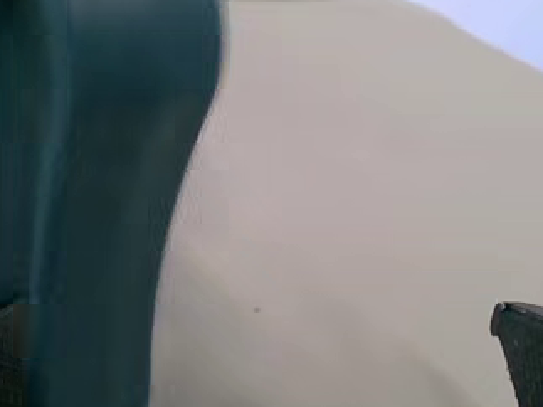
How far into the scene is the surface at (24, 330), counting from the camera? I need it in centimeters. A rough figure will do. Approx. 8 centimeters.
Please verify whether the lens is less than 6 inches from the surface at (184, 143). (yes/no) Yes.
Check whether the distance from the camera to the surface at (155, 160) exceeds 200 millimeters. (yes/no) No.
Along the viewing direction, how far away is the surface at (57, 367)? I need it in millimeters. Approx. 78 millimeters.
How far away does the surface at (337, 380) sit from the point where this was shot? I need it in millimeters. Approx. 135 millimeters.
